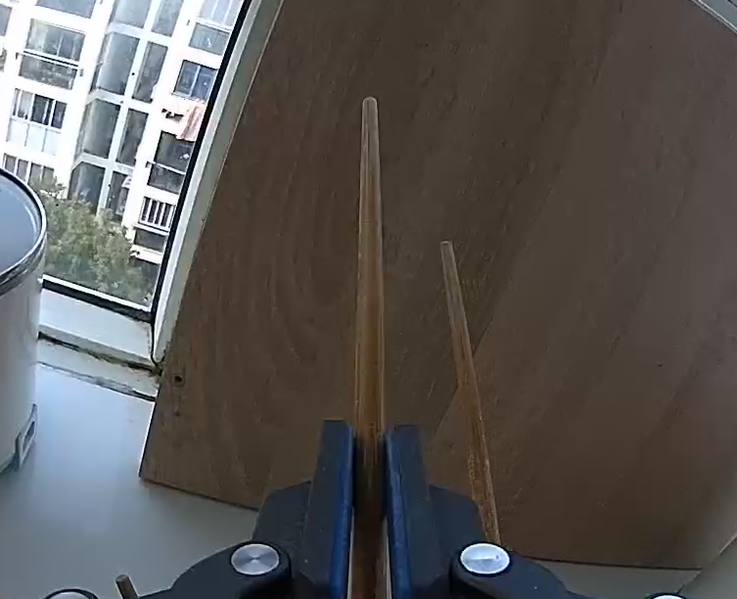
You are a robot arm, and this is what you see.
the spot at (524, 333) depth (from camera) (m)	0.361
deeper object, the spot at (732, 245) vs the spot at (595, 39)	spot at (732, 245)
camera range to the spot at (617, 66) (m)	0.305
